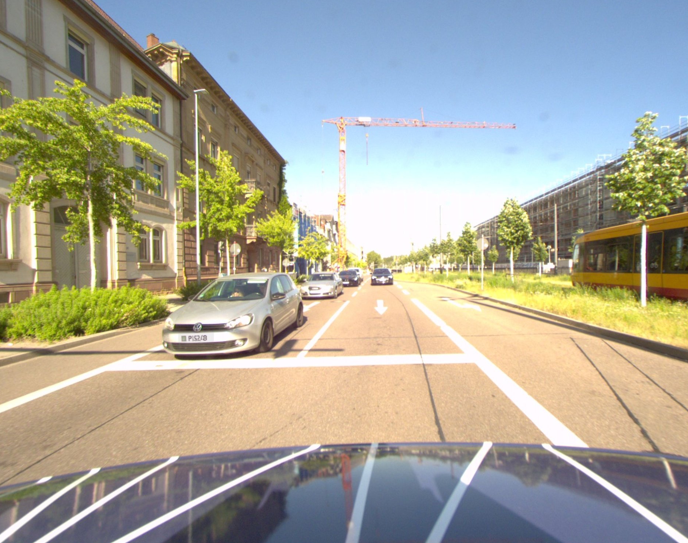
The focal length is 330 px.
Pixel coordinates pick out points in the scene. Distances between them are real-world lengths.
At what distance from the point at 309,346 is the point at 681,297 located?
41.6 ft

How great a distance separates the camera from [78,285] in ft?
49.8

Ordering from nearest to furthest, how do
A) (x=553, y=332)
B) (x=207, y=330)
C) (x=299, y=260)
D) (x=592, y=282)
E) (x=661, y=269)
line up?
(x=207, y=330), (x=553, y=332), (x=661, y=269), (x=592, y=282), (x=299, y=260)

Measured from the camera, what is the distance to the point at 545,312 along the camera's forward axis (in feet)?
30.1

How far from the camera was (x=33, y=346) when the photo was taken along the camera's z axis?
800cm

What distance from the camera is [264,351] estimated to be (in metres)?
6.24

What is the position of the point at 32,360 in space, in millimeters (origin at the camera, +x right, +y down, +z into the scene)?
(-5769, 1678, 6863)

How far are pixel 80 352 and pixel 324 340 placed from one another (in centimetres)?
522

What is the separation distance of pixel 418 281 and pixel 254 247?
15.9 metres

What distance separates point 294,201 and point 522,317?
3618cm

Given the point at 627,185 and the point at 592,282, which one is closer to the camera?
the point at 627,185

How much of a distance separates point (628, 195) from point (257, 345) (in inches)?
411

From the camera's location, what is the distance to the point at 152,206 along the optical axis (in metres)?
19.0

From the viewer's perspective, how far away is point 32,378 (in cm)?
592

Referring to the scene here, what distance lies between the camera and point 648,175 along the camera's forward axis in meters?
8.41

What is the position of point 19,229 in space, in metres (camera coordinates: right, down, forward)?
(-10.88, -1.40, 12.51)

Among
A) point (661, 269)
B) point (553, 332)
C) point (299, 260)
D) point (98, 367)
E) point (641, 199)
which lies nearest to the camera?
point (98, 367)

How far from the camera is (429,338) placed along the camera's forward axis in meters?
7.07

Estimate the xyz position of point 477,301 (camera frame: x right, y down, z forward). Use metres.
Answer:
(5.78, 1.27, 13.74)

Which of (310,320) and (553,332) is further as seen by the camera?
(310,320)

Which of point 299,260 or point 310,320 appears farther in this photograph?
point 299,260

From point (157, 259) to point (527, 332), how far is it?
1928 centimetres

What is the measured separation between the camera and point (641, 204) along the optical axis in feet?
28.0
